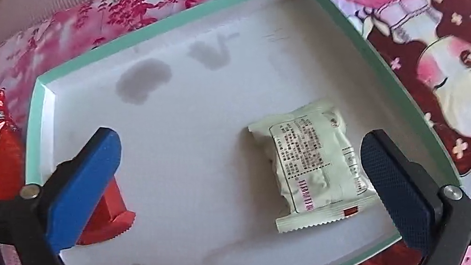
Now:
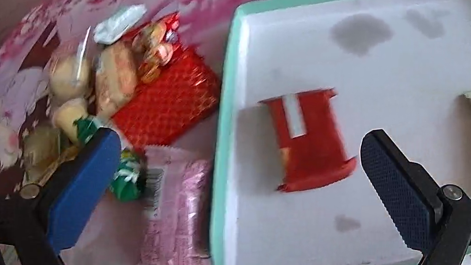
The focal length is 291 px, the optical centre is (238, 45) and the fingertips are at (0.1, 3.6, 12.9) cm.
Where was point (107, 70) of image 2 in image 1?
out of view
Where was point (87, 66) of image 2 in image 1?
out of view
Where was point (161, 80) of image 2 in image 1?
out of view
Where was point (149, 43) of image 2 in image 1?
out of view
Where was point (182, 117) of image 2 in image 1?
[10, 187]
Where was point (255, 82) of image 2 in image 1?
[58, 146]
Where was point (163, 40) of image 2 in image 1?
out of view
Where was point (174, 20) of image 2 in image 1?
out of view
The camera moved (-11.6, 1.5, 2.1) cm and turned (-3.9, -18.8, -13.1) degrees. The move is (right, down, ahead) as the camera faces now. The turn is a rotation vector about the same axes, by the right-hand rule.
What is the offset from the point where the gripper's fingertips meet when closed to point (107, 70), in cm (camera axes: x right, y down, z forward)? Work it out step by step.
Match in image 1: out of view, so can't triangulate
Depth ~ 27.1 cm
Right of the camera ~ -13.2 cm
Down from the camera ~ 2.5 cm
Offset = (right, down, depth) - fingertips = (-13.2, 2.5, 27.1) - (0.1, 3.6, 12.9) = (-13.3, -1.1, 14.2) cm
Between the fingers? no
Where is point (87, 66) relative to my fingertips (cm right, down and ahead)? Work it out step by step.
Match in image 1: out of view, so can't triangulate
Depth ~ 29.4 cm
Right of the camera ~ -16.9 cm
Down from the camera ~ 2.4 cm
Offset = (right, down, depth) - fingertips = (-16.9, 2.4, 29.4) - (0.1, 3.6, 12.9) = (-17.0, -1.2, 16.5) cm
Between the fingers? no
